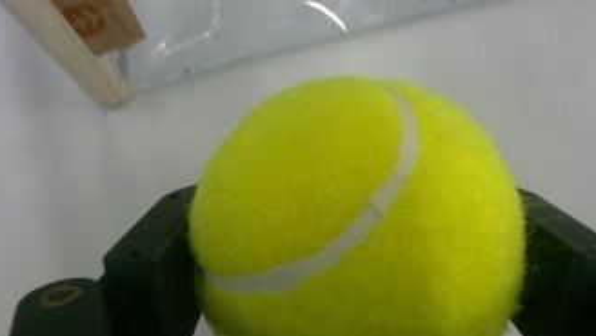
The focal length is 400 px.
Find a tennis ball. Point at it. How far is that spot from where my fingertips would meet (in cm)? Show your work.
Where the fingertips would meet: pixel (348, 240), depth ≈ 11.2 cm
Tennis ball: pixel (357, 215), depth ≈ 6.4 cm
Forward = object depth - fingertip depth = 6.4 - 11.2 = -4.8 cm
Right of the fingertips ≈ -0.2 cm
Down from the fingertips ≈ -0.7 cm
Straight-line distance = sqrt(forward^2 + right^2 + down^2) = sqrt((-4.8)^2 + (-0.2)^2 + (-0.7)^2) = 4.9 cm
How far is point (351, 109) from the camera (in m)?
0.072
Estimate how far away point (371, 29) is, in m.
0.161
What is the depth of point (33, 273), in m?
0.155
